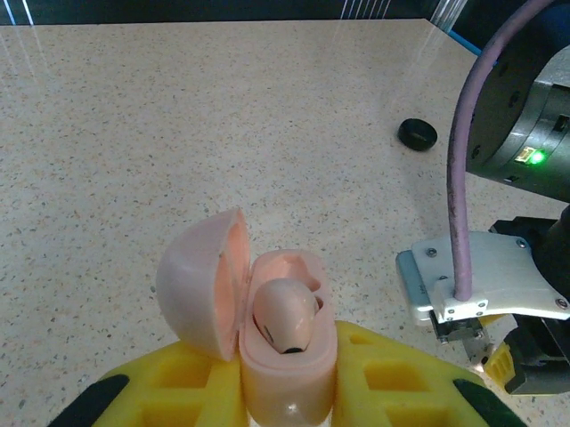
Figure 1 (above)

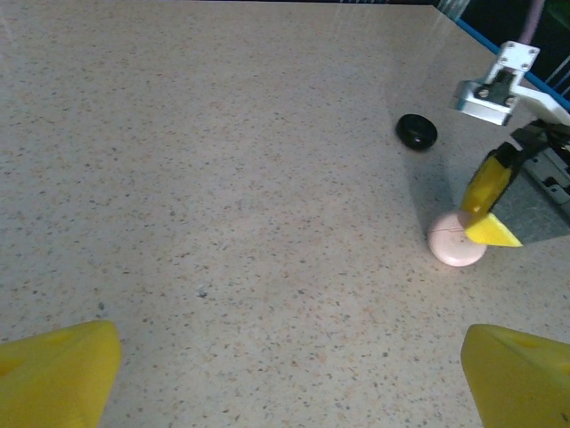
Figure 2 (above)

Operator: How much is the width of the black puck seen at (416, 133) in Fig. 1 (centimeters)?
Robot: ~4.8 cm
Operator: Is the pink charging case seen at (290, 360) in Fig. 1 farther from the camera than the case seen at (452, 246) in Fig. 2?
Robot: no
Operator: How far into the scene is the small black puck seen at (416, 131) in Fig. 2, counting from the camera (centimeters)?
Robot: ~39.1 cm
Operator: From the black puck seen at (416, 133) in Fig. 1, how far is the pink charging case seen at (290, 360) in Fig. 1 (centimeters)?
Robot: ~42.0 cm
